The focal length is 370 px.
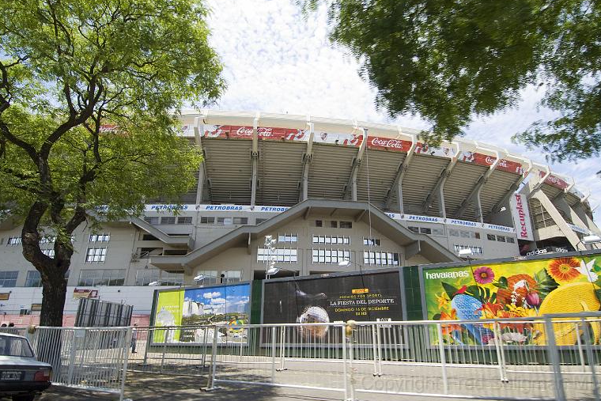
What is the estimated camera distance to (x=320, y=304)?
15.5 meters

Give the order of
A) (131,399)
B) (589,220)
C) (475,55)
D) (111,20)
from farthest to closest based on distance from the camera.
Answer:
(589,220) → (111,20) → (131,399) → (475,55)

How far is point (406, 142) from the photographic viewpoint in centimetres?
3939

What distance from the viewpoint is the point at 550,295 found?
11846 mm

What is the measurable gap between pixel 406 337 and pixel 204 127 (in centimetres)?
3335

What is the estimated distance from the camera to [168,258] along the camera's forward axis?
107 feet

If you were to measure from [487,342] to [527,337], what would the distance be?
0.87 metres

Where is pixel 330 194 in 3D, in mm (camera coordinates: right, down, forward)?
(3491, -741, 43083)

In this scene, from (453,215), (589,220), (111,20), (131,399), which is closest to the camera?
(131,399)

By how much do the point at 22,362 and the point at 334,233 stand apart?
30.8 metres

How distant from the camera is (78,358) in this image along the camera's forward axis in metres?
7.79

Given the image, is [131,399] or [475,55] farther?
[131,399]

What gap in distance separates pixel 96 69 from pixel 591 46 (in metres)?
11.2

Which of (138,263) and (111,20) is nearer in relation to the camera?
(111,20)

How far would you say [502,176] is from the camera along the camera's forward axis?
45.6 metres

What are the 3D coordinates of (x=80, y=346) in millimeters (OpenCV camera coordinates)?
(-4643, 3085, 7758)

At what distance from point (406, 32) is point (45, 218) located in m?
12.7

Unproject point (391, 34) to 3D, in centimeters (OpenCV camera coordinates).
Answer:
(126, -230, 506)

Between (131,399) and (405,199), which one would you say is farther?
(405,199)

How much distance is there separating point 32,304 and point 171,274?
46.6 feet

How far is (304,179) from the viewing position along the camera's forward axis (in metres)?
39.2

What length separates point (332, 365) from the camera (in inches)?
324

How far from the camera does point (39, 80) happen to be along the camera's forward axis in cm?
1153
